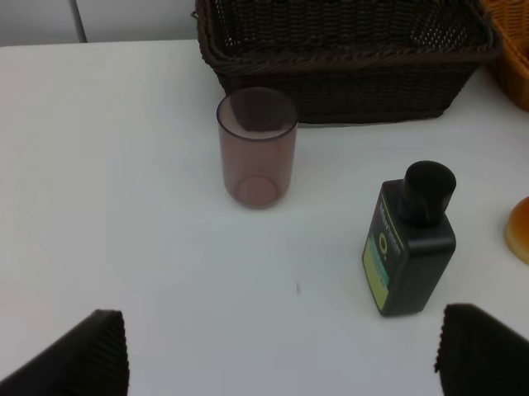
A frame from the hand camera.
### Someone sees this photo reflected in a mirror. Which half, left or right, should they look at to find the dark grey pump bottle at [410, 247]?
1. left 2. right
1

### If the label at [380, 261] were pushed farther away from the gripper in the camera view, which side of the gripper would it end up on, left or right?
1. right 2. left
1

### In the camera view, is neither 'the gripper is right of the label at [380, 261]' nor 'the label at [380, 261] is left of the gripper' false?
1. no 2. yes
1

